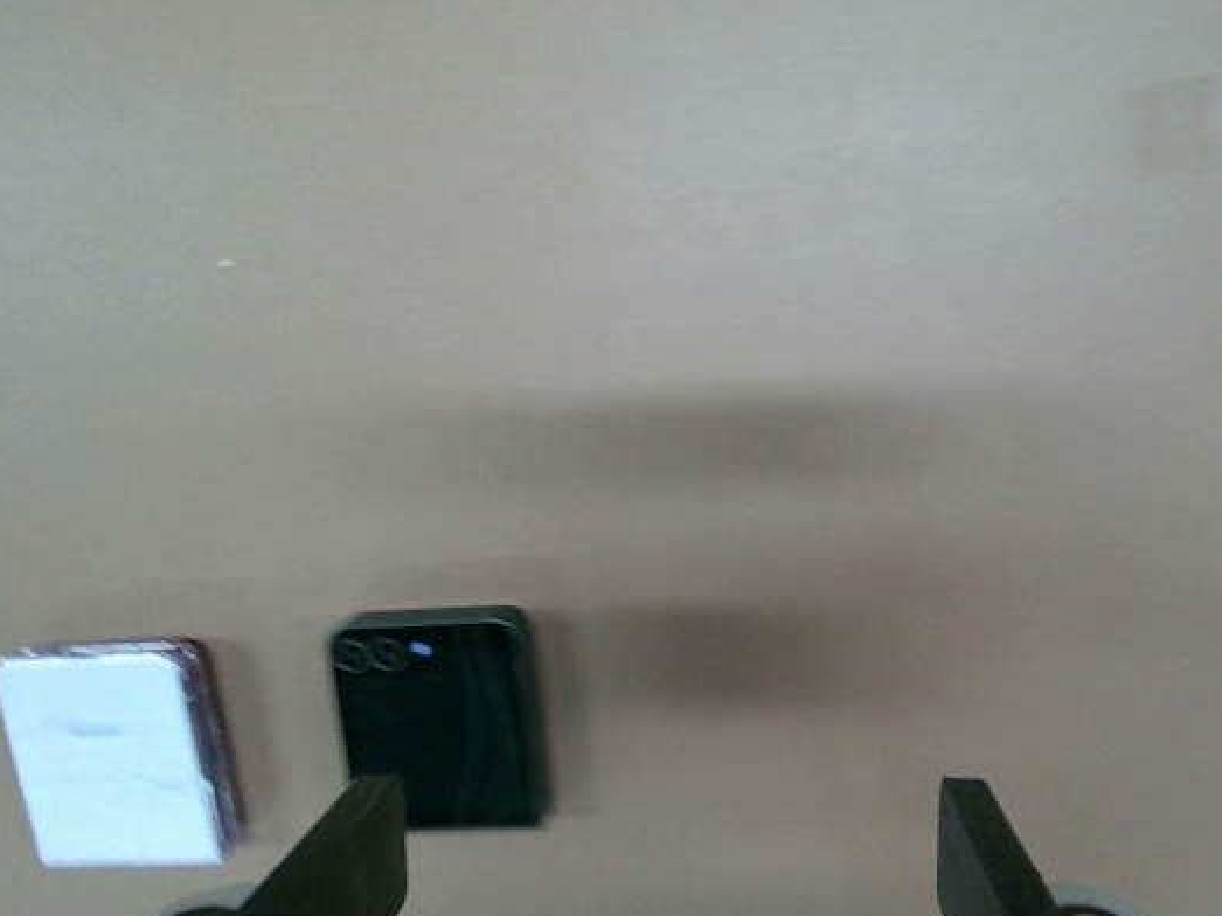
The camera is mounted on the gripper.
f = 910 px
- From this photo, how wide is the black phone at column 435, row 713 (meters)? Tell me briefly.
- Around 0.075 metres across.
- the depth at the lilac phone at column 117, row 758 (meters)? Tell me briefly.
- That's 0.333 metres.
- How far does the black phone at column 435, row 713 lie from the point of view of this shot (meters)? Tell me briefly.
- I'd estimate 0.327 metres.
